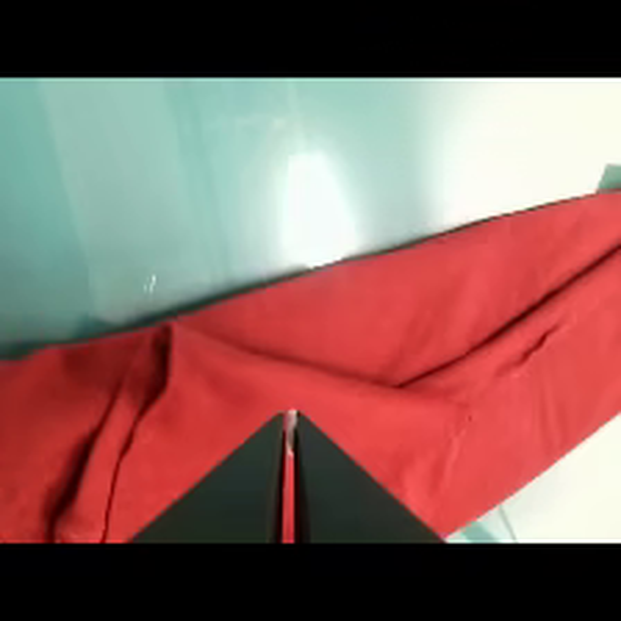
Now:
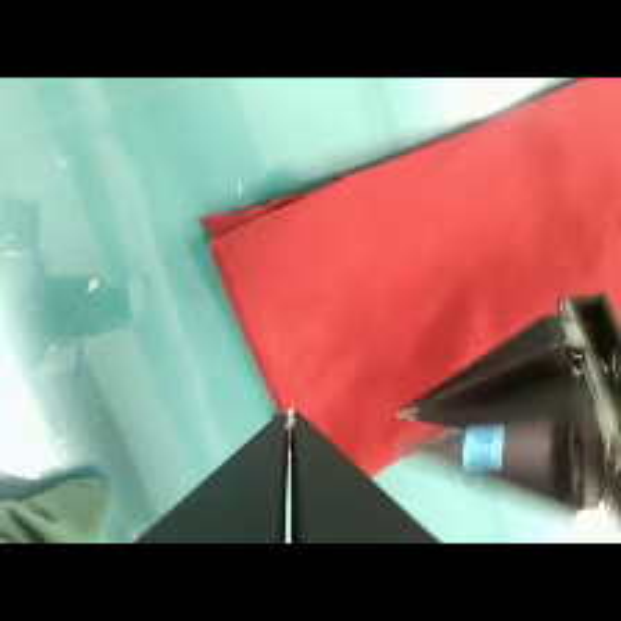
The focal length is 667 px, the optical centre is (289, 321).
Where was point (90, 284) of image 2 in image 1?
out of view
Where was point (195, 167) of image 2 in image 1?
[96, 247]
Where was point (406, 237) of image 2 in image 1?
[341, 353]
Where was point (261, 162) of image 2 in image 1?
[184, 248]
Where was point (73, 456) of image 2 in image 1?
out of view
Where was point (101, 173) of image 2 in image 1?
out of view
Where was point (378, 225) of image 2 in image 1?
[313, 338]
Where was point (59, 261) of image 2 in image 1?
out of view
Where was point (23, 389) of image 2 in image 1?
out of view
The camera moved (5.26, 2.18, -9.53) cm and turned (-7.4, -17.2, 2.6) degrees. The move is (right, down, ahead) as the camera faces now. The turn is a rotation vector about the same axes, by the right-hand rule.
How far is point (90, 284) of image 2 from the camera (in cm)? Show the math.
Same point in image 1: out of view, so can't triangulate
Depth: about 34.7 cm
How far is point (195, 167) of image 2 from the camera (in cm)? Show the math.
Same point in image 1: (96, 247)
Lens distortion: small
Corrected for the turn = (96, 247) rotated by (7.4, 17.2, -2.6) degrees = (295, 167)
Parallax in x = 295 - 195 = 100 px
Pixels from centre = 295 - 289 = 6 px
Depth = (focal length * move right - pixels from centre * move ahead) / parallax = (667 * 5.26 - 6 * (-9.53)) / 100 = (3508.42 - (-57.18)) / 100 = 3565.6 / 100 = 35.7 cm
